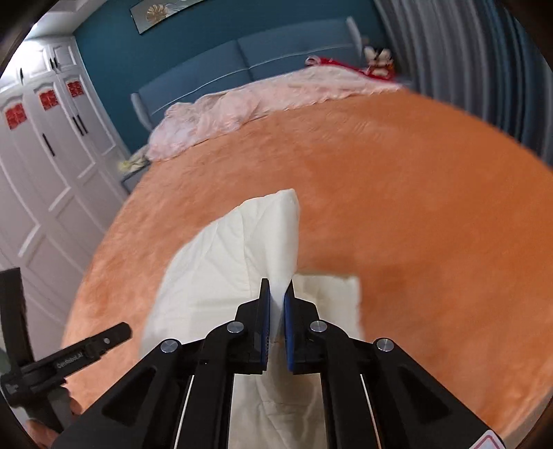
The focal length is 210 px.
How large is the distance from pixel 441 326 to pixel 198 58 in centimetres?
194.7

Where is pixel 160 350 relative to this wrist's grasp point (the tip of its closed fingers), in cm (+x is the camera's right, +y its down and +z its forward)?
(-4.0, 0.4, -7.2)

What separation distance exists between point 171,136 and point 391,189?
1.311 metres

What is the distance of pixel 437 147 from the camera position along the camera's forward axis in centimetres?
43.7

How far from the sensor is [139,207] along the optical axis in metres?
0.775

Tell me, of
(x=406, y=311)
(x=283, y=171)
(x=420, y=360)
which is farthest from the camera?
(x=283, y=171)

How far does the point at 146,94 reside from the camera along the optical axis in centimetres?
125.7

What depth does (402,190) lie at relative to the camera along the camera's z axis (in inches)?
14.72

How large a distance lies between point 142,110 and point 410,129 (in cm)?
186.0

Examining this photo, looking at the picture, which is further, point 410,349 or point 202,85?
point 202,85

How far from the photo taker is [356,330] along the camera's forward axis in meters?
0.232

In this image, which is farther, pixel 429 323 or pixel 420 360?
pixel 429 323

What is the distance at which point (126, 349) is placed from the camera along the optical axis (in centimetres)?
30.3

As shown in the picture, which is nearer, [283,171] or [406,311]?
[406,311]

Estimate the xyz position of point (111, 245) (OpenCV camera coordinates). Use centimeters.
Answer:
(-62.5, 5.2, 63.4)

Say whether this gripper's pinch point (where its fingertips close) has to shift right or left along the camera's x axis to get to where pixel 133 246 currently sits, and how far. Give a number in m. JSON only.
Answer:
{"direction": "left", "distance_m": 0.449}

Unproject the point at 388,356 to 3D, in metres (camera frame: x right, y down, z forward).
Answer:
(0.036, 0.041, 0.054)

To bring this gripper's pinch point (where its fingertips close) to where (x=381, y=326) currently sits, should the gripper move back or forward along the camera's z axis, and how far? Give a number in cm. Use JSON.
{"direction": "forward", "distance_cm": 9.4}

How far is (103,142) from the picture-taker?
1349mm

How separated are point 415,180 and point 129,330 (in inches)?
21.10

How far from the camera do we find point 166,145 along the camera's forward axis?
1171mm

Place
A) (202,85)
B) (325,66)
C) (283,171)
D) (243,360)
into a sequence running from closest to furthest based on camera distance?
(243,360), (283,171), (325,66), (202,85)

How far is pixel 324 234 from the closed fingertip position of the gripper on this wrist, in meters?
0.248

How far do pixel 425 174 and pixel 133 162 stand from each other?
6.672 feet

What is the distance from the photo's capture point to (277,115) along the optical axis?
1045 millimetres

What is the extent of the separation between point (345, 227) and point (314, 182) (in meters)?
0.164

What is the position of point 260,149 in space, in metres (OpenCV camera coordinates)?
(-0.058, -0.300, 0.741)
